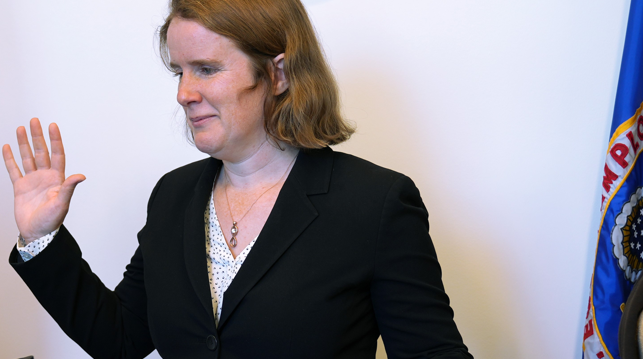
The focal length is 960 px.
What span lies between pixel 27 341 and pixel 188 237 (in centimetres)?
104

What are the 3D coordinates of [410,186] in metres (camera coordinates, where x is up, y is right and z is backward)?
(-0.01, 0.17, -1.92)

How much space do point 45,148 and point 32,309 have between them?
80 cm

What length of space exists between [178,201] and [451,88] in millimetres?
894

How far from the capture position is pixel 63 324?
204cm

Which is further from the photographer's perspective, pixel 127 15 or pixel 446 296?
pixel 127 15

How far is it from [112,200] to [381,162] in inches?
29.6

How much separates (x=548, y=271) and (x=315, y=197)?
0.95 metres

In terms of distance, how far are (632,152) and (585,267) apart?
1.17 ft

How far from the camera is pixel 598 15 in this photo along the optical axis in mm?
2552

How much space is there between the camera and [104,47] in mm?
2642

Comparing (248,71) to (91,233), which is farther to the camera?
(91,233)

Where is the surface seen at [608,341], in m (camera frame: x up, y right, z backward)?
(-0.38, 0.67, -2.40)

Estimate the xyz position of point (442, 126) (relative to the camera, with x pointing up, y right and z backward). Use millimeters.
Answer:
(139, 313, -2599)

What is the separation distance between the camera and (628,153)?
7.85 ft

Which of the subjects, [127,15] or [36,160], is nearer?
[36,160]

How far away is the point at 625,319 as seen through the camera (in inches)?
67.0

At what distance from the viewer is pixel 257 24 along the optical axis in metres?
1.92

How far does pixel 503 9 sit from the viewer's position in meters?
2.56

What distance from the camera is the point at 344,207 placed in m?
1.86

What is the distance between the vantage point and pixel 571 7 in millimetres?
2553
